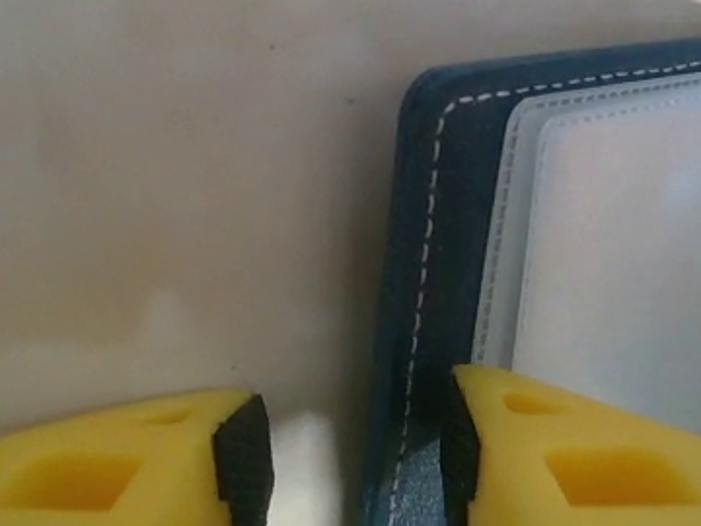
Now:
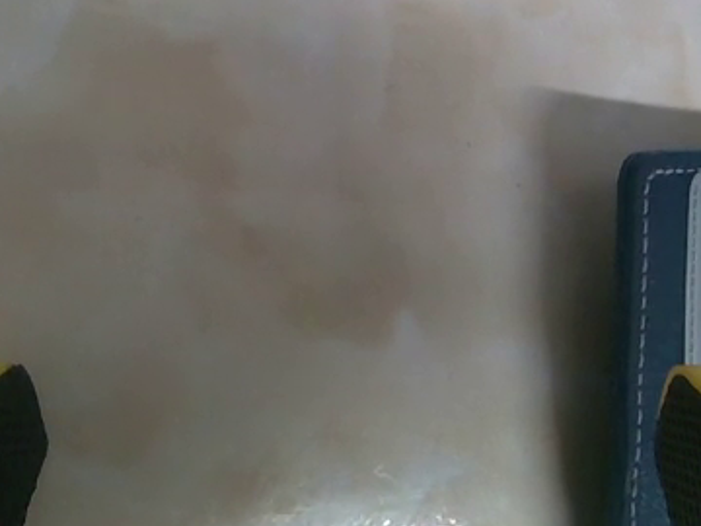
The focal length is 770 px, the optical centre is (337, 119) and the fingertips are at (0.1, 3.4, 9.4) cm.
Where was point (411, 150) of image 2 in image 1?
[169, 63]
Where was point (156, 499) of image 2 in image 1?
out of view
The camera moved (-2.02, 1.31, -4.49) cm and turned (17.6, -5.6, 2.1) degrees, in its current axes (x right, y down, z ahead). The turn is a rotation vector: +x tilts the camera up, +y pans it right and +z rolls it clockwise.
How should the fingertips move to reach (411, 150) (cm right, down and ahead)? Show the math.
In image 1: (169, 63)
Lens distortion: small
Without the rotation = (169, 63) rotated by (-17.6, 5.6, -2.1) degrees = (246, 307)
Parallax in x = 246 − 411 = -165 px
Pixels from centre = 246 − 337 = -91 px
Depth = (focal length × move right − pixels from centre × move ahead) ÷ parallax = (770 × (-2.02) − (-91) × (-4.49)) ÷ (-165) = (-1555.4 − 408.59) ÷ (-165) = -1963.99 ÷ (-165) = 11.9 cm
Right of the camera = (x − centre x) × depth ÷ focal length = (411 − 337) × 11.9 ÷ 770 = 1.1 cm
Down from the camera = (y − centre y) × depth ÷ focal length = (150 − 119) × 11.9 ÷ 770 = 0.5 cm
Offset = (right, down, depth) − fingertips = (1.1, 0.5, 11.9) − (0.1, 3.4, 9.4) = (1.0, -2.9, 2.5) cm
Between the fingers? no
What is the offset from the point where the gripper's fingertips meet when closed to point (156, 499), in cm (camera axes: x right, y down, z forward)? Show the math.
In image 1: out of view, so can't triangulate
Depth by eye ≈ 10.1 cm
Right of the camera = (x − centre x) × depth ÷ focal length = (156 − 337) × 10.1 ÷ 770 = -2.4 cm
Down from the camera = (y − centre y) × depth ÷ focal length = (499 − 119) × 10.1 ÷ 770 = 5.0 cm
Offset = (right, down, depth) − fingertips = (-2.4, 5.0, 10.1) − (0.1, 3.4, 9.4) = (-2.5, 1.6, 0.7) cm
Between the fingers? maybe
